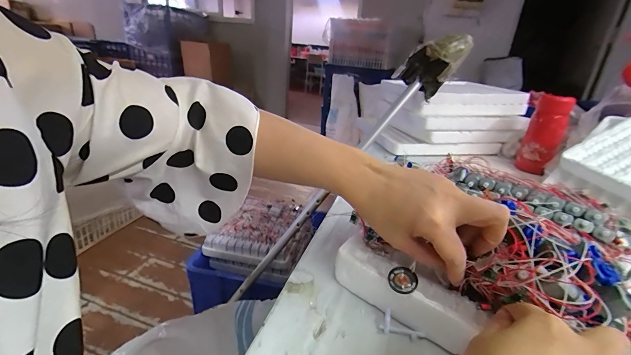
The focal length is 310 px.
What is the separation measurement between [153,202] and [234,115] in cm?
15.9

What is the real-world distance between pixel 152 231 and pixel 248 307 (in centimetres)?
112.8

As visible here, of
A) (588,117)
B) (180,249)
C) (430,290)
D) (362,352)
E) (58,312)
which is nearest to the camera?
(58,312)

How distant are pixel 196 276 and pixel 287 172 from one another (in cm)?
72.3

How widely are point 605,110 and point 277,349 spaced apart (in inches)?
33.08

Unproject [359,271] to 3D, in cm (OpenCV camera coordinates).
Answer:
(4.4, 9.5, 31.2)

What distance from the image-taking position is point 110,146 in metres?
0.277

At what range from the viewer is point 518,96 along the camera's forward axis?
0.846m

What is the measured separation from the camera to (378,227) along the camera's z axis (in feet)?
0.919

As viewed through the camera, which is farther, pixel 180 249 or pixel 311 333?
pixel 180 249

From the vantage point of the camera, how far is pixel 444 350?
0.268 m

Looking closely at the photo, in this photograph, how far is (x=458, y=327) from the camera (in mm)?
254

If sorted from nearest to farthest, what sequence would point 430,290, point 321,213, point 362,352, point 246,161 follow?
point 362,352
point 430,290
point 246,161
point 321,213

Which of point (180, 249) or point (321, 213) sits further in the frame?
point (180, 249)

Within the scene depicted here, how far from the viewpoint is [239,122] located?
0.331 metres

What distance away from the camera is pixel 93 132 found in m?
0.262

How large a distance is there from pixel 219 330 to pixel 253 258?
0.292m

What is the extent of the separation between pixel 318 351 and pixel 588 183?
21.59 inches

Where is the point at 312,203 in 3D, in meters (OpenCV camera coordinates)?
(-0.008, 0.060, 0.731)

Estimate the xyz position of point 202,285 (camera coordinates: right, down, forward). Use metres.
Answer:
(-0.329, 0.316, 0.903)

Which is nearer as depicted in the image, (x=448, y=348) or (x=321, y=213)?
(x=448, y=348)

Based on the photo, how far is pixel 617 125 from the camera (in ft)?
1.836

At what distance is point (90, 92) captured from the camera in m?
0.250
